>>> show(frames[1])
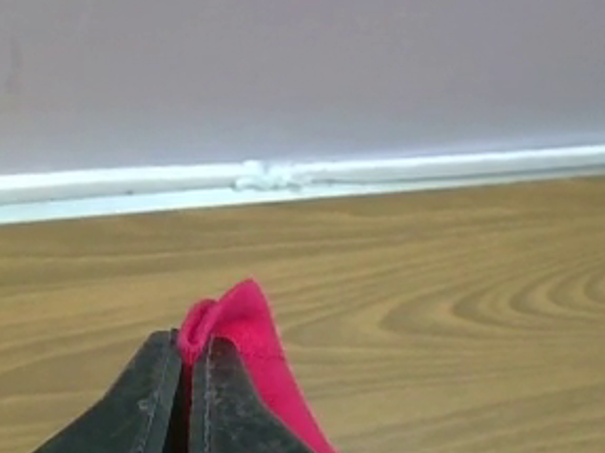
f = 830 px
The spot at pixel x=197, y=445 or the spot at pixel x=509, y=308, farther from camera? the spot at pixel x=509, y=308
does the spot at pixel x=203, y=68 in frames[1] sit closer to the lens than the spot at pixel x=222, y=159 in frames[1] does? yes
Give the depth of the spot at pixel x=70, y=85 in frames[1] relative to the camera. 30.4 centimetres
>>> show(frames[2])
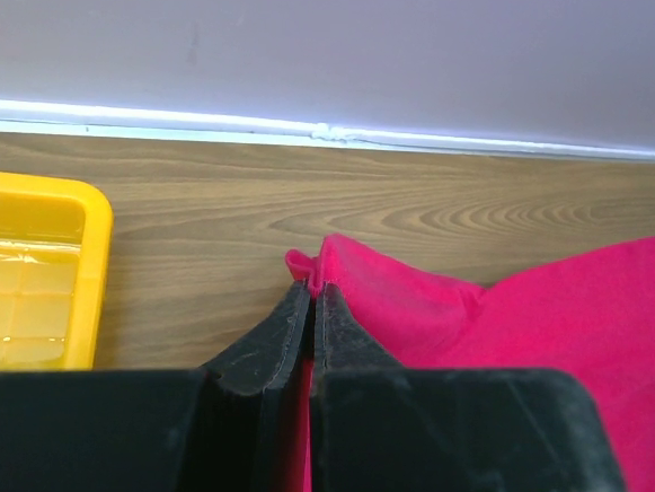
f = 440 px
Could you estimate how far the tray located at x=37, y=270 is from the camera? 25.2 centimetres
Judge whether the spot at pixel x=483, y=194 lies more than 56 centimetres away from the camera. no
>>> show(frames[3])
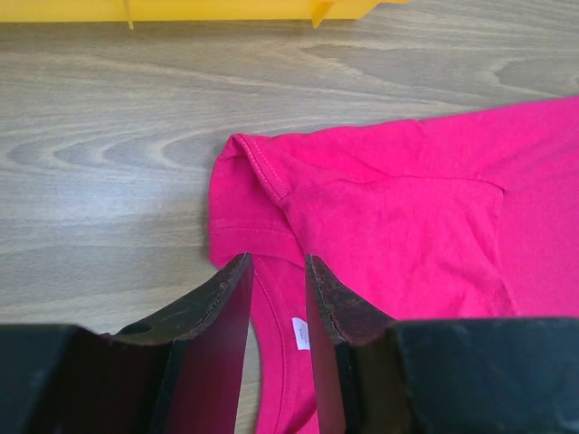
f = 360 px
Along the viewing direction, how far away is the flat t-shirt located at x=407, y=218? 28.5 centimetres
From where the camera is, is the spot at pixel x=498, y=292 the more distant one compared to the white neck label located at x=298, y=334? yes
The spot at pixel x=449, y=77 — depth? 30.6 centimetres
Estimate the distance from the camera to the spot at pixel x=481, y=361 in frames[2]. 30.8 centimetres
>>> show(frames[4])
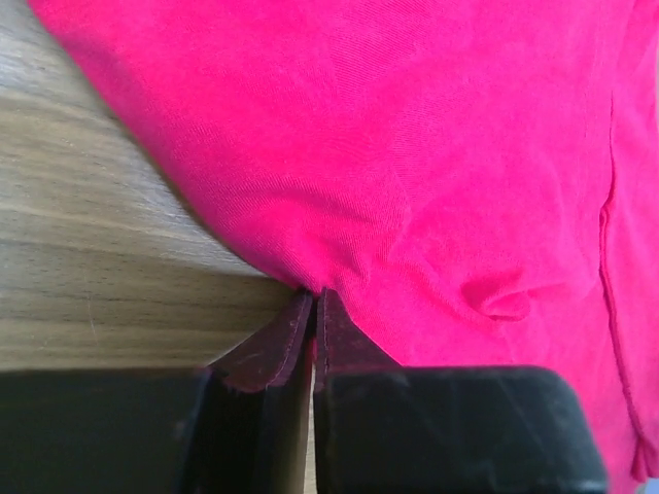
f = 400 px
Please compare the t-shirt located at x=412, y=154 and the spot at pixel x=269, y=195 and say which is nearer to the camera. the spot at pixel x=269, y=195
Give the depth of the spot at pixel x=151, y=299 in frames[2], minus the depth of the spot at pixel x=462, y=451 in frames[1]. -6.4 centimetres
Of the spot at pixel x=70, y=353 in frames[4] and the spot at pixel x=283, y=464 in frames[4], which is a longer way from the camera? the spot at pixel x=70, y=353 in frames[4]
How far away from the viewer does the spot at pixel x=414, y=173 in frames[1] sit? 40.3 centimetres
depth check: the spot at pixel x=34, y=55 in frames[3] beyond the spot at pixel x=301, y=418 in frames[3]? no
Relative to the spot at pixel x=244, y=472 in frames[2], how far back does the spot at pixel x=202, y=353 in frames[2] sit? 21.5 centimetres
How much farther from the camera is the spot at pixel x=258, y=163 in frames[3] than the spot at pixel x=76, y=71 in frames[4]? 12.8 centimetres
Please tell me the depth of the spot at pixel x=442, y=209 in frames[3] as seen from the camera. 29.5 centimetres
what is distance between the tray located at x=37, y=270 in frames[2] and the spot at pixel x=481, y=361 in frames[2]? 28.8 centimetres
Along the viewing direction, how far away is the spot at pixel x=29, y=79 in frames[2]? 26.7 centimetres
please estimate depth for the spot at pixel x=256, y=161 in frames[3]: 22.6 centimetres
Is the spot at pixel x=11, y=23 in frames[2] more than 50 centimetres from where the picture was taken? no
